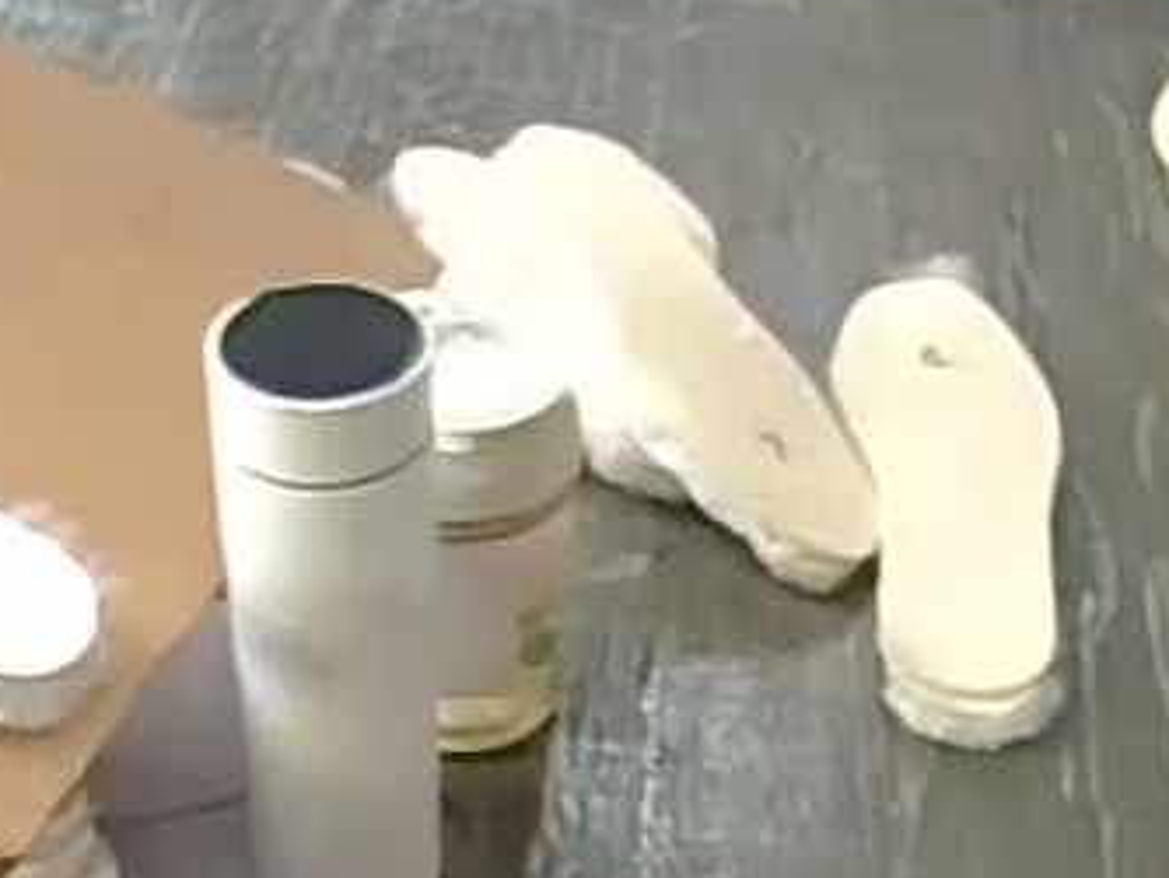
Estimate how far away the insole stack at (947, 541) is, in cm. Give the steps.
Opposite edges: (919, 275), (1003, 748)
Actual size ≈ 19.3 cm
Size in pixels = √((1003 - 919)² + (748 - 275)²) = 480 px
Focal length ≈ 2040 px
Distance from the camera = focal length × actual size / size in pixels = 2040 × 19.3 / 480 = 82.0 cm
